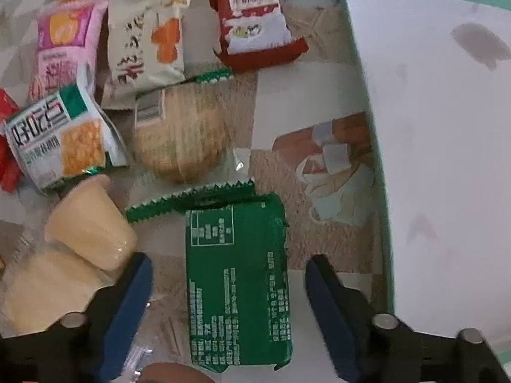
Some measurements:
Suppose the green packet at (237,279) is centered in the frame; which way should the camera turn to center the jelly cups instead, left or right?
left
Which way must the camera pan, left or right, for the pink bag at (63,45) to arrive at the middle of the frame?
left
To put the pink bag at (63,45) at the image centre by turning the camera, should the camera turn right or left?
left
Pick the item nearer the photo's left edge: the green packet at (237,279) or the jelly cups?
the jelly cups
